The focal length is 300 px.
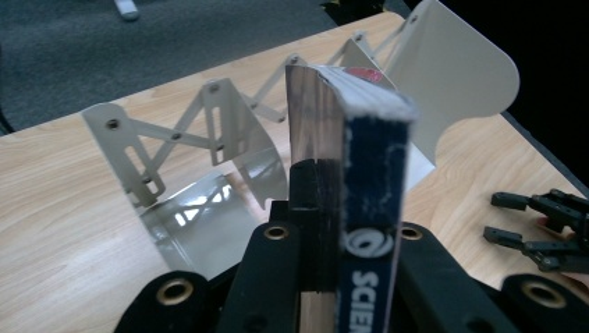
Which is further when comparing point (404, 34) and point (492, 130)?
point (492, 130)

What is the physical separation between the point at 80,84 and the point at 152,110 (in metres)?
0.978

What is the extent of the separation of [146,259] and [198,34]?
1262 millimetres

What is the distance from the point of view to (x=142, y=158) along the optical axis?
0.853 ft

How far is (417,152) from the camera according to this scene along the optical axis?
429 millimetres

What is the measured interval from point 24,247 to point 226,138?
22.6 cm

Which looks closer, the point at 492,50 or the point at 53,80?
the point at 492,50

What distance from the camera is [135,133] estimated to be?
0.757 ft

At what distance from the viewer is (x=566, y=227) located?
40.0 cm

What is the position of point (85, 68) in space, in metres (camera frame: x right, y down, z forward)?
(-0.803, -0.375, 1.148)

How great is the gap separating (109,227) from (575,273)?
0.506 meters

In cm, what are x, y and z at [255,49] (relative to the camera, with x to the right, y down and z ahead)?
(-17.5, -52.6, 135.4)

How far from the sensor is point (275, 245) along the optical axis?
0.232 feet

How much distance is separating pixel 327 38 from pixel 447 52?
23.0 centimetres

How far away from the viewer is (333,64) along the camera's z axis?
0.315 meters

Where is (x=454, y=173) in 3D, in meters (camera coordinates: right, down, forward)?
(0.230, 0.010, 0.431)

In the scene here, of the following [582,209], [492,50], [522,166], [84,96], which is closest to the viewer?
[492,50]

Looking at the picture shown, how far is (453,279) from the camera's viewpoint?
6.0cm

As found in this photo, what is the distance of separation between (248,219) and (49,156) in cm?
23.8

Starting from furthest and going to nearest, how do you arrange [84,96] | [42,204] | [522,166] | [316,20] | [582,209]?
[316,20]
[84,96]
[522,166]
[582,209]
[42,204]

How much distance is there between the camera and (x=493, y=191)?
42.5cm

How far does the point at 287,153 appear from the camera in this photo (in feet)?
1.293

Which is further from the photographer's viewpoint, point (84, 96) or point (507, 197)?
point (84, 96)
